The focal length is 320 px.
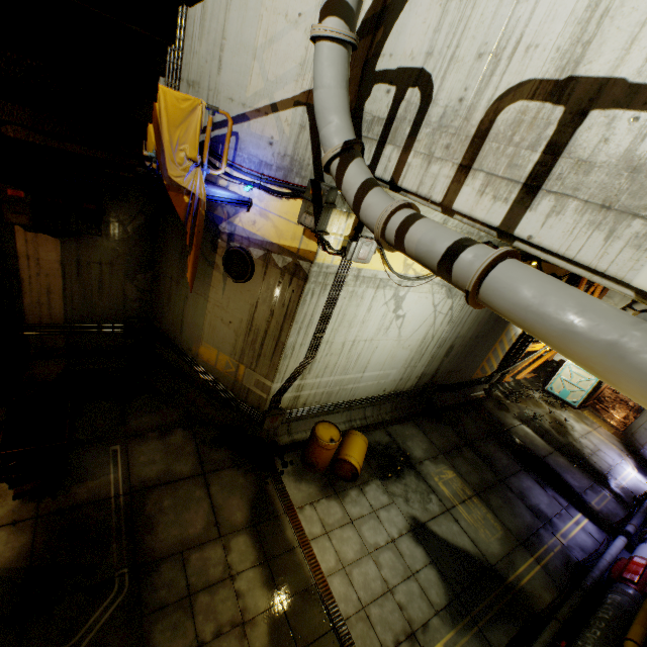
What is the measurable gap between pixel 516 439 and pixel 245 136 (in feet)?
46.8

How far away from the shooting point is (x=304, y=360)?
810cm

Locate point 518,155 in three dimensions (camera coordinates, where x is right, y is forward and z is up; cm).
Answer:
(198, 329, 171)

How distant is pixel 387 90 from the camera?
4.76 meters

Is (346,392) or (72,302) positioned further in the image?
(346,392)

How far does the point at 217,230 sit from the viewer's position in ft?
23.9

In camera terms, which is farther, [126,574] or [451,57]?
[126,574]

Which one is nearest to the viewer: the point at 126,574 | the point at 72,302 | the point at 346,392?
the point at 126,574

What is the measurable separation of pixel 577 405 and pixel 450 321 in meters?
12.8

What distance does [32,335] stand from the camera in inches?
316

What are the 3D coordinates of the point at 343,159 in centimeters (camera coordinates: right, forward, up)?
(27, 446, 226)

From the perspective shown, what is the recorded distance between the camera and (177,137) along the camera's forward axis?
5633mm

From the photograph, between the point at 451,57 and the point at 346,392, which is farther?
the point at 346,392

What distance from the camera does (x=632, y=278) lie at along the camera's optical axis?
8.48 ft

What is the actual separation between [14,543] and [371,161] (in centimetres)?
878

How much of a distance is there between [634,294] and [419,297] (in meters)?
6.38

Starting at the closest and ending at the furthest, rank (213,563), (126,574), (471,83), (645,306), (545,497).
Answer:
(471,83), (126,574), (213,563), (545,497), (645,306)

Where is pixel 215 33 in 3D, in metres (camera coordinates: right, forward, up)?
(-1.96, 5.90, 5.28)

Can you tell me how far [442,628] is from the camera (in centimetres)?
659

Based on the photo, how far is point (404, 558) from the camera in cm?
755

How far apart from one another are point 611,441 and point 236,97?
2072 cm

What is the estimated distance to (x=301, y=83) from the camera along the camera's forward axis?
5.59m

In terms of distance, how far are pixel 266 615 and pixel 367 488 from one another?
3.80 metres
